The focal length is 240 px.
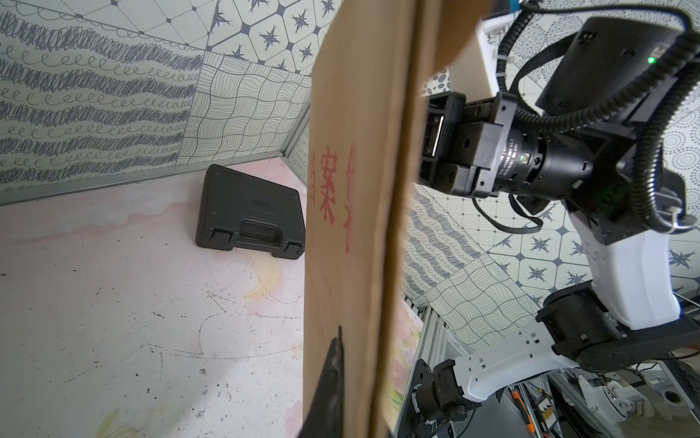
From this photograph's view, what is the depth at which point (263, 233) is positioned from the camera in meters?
0.563

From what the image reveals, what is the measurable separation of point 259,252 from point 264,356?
0.209 meters

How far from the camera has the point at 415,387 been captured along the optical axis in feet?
1.874

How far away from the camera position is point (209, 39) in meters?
0.449

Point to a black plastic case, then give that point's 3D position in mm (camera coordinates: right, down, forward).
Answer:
[246,212], at (-215, -2, 535)

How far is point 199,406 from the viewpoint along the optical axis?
1.158ft

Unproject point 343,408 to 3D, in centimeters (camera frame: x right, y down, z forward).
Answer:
(0.0, 5.2, 6.9)

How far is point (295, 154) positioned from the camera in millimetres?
930

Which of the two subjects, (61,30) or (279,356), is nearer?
(61,30)

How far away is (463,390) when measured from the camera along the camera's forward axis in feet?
1.463

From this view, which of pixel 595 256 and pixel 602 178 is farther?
pixel 595 256

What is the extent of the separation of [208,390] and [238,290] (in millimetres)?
160

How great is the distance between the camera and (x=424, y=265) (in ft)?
2.662

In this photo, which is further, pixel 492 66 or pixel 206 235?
pixel 206 235

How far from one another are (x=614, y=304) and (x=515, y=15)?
0.325 metres

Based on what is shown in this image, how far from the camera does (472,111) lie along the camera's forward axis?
0.175 metres

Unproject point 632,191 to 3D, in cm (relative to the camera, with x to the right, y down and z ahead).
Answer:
(22.2, -1.5, 18.9)

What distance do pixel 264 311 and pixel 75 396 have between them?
25.7 centimetres
